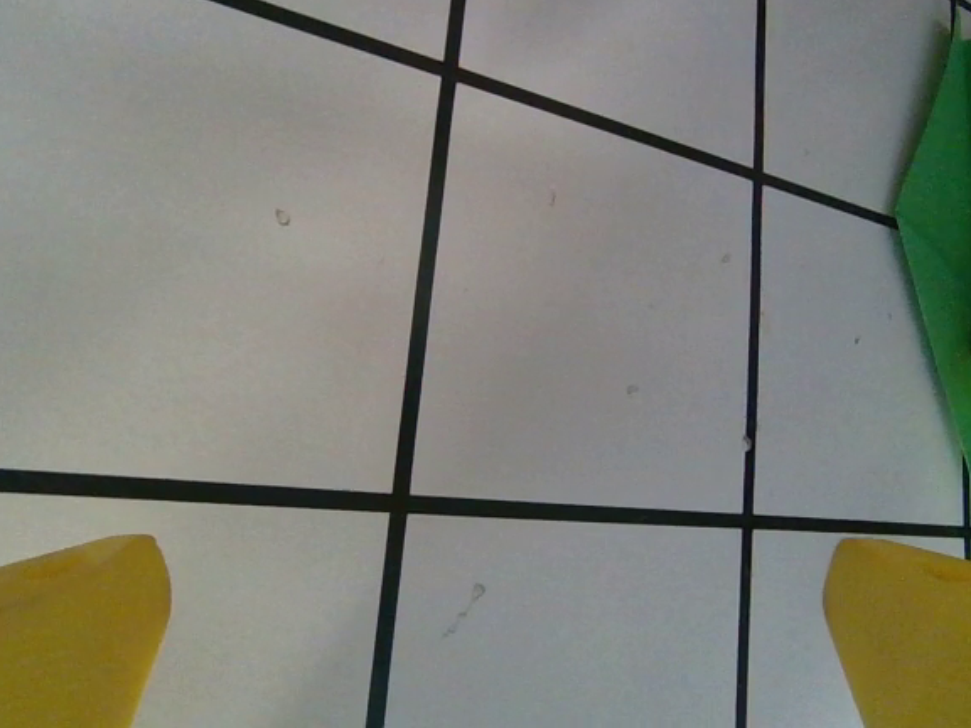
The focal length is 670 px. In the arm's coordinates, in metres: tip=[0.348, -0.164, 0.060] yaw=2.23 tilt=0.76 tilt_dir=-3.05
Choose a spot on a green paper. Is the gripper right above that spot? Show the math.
Green paper: at (963, 206)
Going straight down, the gripper lands at: (382, 525)
Offset right in the image ≈ 0.214 m
Offset up in the image ≈ 0.100 m
Image right, in the arm's axes = (cos(yaw), sin(yaw)) = (cos(2.23), sin(2.23)) = (-0.612, 0.790)
Image up, in the arm's axes = (-sin(yaw), cos(yaw)) = (-0.790, -0.612)
Move = offset right × image right + offset up × image up = 0.214 × (-0.612, 0.790) + 0.100 × (-0.790, -0.612) = (-0.210, 0.108) m
Goal = tip + move = (0.348, -0.164) + (-0.210, 0.108) = (0.138, -0.056) m
Length of the move = √((-0.210)² + 0.108²) = 0.236 m
Lined up (within 0.02 m)? 0.236 ≥ 0.02, so no
